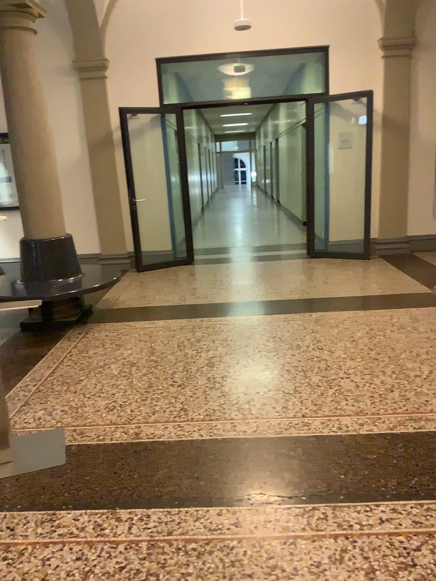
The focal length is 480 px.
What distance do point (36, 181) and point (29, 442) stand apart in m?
2.80

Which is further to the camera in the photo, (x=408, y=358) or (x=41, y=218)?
(x=41, y=218)

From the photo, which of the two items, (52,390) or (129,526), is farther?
(52,390)

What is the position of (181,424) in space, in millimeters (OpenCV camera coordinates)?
(-207, 822, 2820)

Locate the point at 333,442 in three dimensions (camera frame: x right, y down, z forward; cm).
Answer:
(62, 84, 254)

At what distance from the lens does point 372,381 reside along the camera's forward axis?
10.5ft

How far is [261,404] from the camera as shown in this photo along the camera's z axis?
3004 millimetres

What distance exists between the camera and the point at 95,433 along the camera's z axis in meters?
2.78

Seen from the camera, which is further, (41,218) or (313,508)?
(41,218)

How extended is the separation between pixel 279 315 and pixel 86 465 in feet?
8.48

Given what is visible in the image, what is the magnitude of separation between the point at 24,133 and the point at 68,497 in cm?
350

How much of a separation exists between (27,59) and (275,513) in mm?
4359

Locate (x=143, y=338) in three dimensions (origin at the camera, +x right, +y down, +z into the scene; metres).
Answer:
(-0.66, 0.48, 4.27)

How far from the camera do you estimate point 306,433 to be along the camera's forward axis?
2.64 meters

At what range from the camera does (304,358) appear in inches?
143

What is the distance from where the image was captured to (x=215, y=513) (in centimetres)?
208

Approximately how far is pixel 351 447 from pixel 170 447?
3.13 ft

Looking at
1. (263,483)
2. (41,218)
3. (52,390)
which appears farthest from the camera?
(41,218)

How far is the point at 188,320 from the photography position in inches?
184

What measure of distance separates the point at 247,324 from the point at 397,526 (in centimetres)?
263

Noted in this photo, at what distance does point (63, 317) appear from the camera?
4805mm

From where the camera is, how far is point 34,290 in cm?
468

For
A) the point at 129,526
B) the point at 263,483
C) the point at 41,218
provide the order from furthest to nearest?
1. the point at 41,218
2. the point at 263,483
3. the point at 129,526
